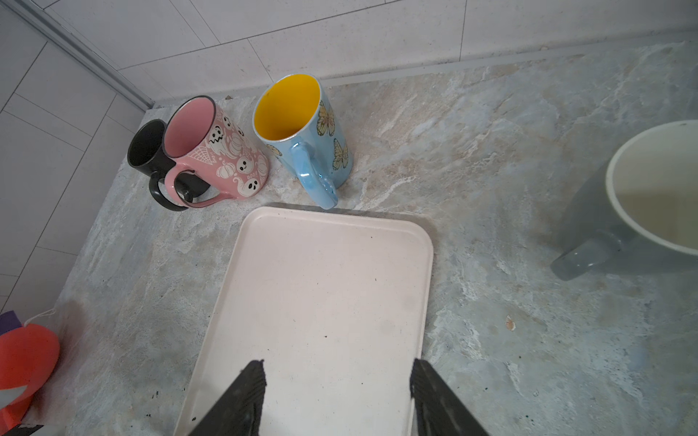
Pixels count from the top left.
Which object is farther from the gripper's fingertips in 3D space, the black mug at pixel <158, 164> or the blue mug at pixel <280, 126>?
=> black mug
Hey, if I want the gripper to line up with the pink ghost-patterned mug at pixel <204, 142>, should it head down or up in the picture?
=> up
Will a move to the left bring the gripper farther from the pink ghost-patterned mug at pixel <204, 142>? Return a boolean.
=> False
